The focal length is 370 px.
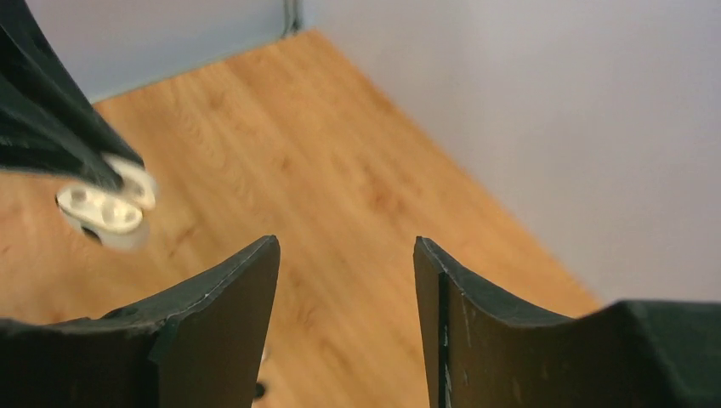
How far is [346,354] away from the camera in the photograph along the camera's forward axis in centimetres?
44.0

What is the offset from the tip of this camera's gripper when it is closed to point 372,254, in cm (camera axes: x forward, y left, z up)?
(36.5, -2.8, -5.6)

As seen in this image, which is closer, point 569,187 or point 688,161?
point 688,161

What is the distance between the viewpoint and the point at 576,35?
377 mm

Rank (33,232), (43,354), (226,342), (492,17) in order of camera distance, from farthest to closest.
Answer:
(33,232), (492,17), (226,342), (43,354)

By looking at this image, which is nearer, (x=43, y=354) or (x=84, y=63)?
(x=43, y=354)

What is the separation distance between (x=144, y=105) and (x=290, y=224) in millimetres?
349

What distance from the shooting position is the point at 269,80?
0.69m

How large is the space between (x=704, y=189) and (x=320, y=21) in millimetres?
681

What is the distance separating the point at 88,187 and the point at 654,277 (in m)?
0.56

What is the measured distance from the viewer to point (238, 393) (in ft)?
0.33

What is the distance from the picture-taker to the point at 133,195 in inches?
8.67

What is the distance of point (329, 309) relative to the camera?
46.8cm

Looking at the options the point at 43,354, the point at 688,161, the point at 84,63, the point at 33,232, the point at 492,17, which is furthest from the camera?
the point at 84,63

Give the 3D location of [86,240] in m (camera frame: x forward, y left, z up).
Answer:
(0.486, 0.364, -0.053)

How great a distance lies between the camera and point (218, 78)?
0.68m

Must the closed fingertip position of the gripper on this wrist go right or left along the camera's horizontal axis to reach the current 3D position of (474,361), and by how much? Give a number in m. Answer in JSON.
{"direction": "right", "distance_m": 0.027}

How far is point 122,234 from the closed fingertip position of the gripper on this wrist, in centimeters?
14.7

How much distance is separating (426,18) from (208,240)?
1.454 ft

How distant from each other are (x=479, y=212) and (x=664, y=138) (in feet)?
0.83

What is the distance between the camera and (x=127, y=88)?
0.71 m

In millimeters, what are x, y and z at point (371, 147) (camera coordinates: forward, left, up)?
(621, -26, 92)

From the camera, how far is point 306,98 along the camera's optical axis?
26.42 inches

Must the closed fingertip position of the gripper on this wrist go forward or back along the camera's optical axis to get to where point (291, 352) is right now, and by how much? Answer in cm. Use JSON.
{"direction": "forward", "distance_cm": 28.6}

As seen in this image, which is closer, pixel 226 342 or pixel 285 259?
pixel 226 342

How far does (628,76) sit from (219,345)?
434 mm

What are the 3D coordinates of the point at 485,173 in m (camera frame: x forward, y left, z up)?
(0.574, -0.203, 0.044)
